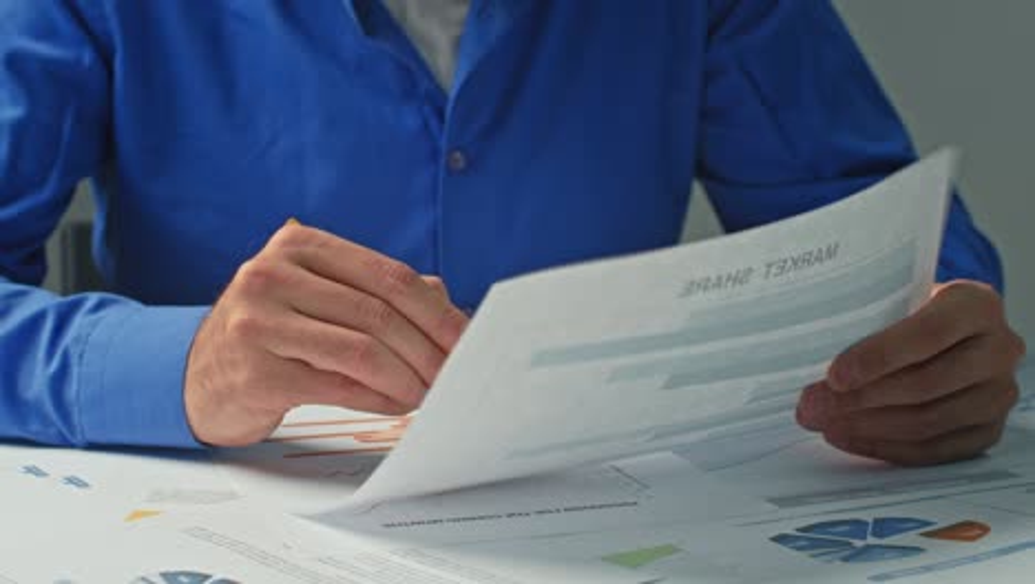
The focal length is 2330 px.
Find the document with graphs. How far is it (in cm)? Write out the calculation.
Position in the image: (671, 341)
Endpoints: (348, 505), (941, 226)
Size in pixels = sqrt((941 - 348)**2 + (505 - 226)**2) = 655 px
Physical size ~ 25.3 cm
Distance = focal length * physical size / size in pixels = 2330 * 25.3 / 655 = 90.0 cm
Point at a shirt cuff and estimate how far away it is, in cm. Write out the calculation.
Position in the image: (138, 377)
Endpoints: (120, 443), (158, 308)
Size in pixels = sqrt((158 - 120)**2 + (443 - 308)**2) = 140 px
Physical size ~ 6.1 cm
Distance = focal length * physical size / size in pixels = 2330 * 6.1 / 140 = 101.5 cm
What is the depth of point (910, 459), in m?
1.03
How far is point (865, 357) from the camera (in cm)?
99.9
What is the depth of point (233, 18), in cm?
127.7
